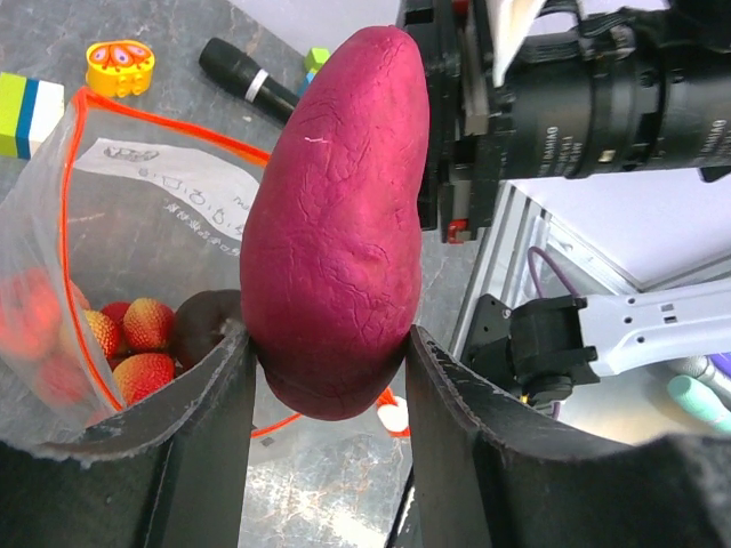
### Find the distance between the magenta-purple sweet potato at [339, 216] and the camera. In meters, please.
0.114 meters

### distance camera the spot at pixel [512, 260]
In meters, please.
0.670 meters

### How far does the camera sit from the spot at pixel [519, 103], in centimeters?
18.3 centimeters

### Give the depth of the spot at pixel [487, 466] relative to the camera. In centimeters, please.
6.6 centimeters

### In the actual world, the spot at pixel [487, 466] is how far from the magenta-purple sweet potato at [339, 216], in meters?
0.065 meters

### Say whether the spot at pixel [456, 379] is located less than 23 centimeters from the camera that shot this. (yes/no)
Yes

